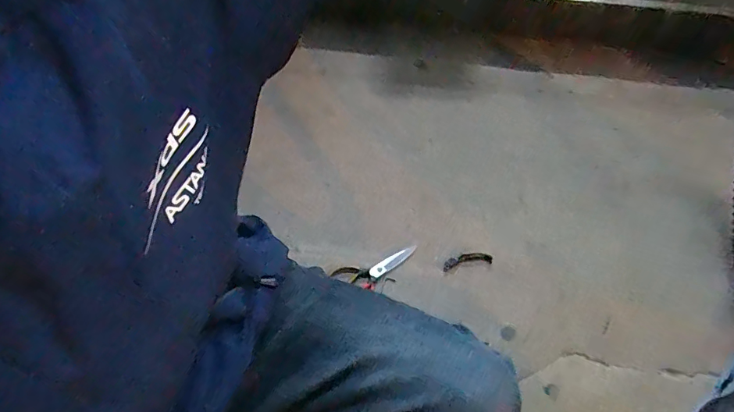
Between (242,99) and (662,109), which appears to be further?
(662,109)

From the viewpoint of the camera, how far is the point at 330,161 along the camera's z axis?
114.1cm

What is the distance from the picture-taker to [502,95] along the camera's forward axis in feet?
4.343

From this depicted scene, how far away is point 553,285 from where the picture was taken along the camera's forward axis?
3.283ft

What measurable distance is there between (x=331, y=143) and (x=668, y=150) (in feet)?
3.157

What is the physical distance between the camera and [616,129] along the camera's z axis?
1.304 metres

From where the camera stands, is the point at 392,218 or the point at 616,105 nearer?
the point at 392,218

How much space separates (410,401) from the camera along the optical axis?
0.402 metres

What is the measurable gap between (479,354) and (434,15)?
4.357ft

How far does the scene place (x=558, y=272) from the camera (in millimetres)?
1022

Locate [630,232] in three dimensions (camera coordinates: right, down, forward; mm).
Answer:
(657, 65, 1113)

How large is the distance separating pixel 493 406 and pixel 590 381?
62.7 cm

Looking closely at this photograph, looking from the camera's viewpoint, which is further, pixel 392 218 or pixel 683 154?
pixel 683 154

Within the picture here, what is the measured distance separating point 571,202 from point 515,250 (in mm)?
236

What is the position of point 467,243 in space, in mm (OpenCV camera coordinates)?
(236, 89, 1049)

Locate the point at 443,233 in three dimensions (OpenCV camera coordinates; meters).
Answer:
(0.181, 0.066, 1.062)

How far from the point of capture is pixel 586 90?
4.312 feet

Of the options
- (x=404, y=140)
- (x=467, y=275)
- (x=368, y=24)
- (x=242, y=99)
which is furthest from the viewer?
(x=368, y=24)

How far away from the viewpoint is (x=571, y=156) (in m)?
1.226

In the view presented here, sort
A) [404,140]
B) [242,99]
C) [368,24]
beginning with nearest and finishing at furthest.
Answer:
[242,99]
[404,140]
[368,24]

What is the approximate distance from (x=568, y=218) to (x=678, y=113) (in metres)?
0.536

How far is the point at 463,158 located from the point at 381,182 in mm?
235

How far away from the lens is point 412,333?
1.440ft
